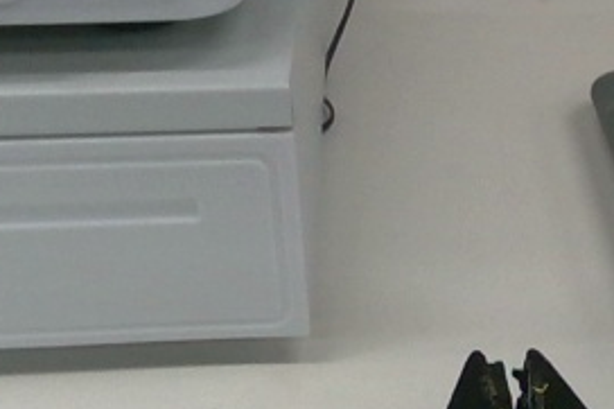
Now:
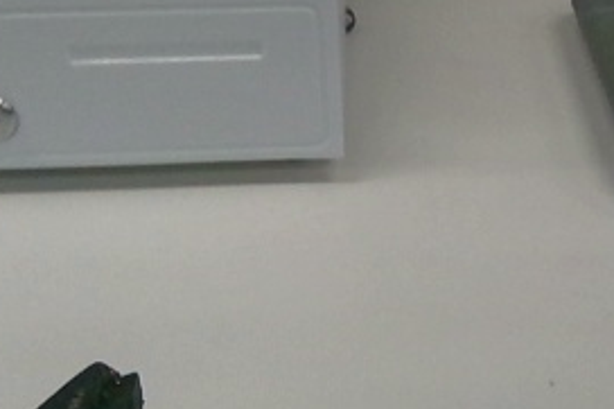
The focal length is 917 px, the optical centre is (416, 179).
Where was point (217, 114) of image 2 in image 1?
[144, 287]
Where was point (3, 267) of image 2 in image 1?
out of view
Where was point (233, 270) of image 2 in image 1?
out of view
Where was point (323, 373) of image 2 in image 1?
out of view
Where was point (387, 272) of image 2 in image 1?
out of view
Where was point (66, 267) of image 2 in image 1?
out of view
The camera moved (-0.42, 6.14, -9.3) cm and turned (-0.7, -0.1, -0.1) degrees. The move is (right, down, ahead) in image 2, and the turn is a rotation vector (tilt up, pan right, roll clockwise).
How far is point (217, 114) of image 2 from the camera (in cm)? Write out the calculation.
Match in image 1: (144, 287)
Lens distortion: small
Corrected for the turn = (144, 287) rotated by (0.7, 0.1, 0.1) degrees = (146, 275)
Parallax in y = 275 - 114 = 161 px
Pixels from centre = 275 - 179 = 96 px
Depth = (focal length * move down - pixels from centre * move ahead) / parallax = (917 * 6.14 - 96 * (-9.3)) / 161 = (5630.38 - (-892.8)) / 161 = 6523.18 / 161 = 40.5 cm
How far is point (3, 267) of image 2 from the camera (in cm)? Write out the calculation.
Match in image 1: out of view, so can't triangulate
Depth ~ 37.1 cm
